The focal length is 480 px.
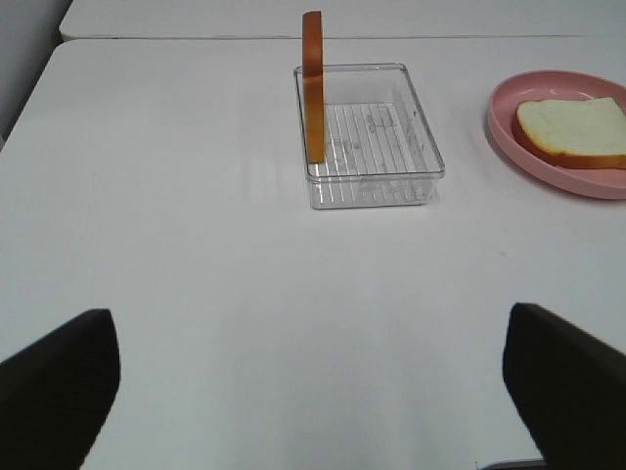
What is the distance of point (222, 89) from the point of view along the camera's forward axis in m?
0.606

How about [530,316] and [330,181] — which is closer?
[530,316]

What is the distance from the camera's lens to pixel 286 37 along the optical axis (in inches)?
27.39

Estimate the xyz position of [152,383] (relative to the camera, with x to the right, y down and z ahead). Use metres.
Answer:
(-0.116, 0.124, 0.356)

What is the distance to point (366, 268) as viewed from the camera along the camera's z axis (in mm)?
433

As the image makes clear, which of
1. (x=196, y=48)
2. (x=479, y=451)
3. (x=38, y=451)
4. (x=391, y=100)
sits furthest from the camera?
(x=196, y=48)

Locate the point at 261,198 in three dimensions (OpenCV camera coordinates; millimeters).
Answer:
(-50, -15, 485)

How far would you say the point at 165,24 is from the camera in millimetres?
704

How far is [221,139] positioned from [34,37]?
0.331 metres

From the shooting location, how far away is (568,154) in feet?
1.663

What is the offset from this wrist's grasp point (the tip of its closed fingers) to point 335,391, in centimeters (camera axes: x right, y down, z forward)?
(1.8, 9.9, 23.7)

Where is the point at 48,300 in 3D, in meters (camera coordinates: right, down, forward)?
(-0.215, 0.071, 0.398)

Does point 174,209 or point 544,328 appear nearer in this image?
point 544,328

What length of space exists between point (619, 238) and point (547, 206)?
70mm

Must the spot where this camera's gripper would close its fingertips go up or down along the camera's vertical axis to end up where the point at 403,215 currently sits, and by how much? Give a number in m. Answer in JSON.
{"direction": "up", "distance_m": 0.029}

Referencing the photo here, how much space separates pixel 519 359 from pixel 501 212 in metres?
0.398

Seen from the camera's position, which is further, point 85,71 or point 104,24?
point 104,24

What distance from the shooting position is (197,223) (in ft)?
1.506

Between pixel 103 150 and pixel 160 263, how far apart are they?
0.173 m

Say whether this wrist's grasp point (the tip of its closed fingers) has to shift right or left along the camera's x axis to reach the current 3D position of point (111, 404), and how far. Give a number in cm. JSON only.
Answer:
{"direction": "left", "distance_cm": 4.8}

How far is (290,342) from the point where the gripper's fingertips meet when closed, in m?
0.271

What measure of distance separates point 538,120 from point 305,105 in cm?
26.9

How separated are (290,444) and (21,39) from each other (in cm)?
59.8

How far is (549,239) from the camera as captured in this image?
464mm

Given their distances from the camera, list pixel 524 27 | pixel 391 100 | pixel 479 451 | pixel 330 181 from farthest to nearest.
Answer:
pixel 524 27 > pixel 391 100 > pixel 330 181 > pixel 479 451

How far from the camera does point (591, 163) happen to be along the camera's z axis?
51.2 cm

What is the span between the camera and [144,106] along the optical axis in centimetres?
57.5
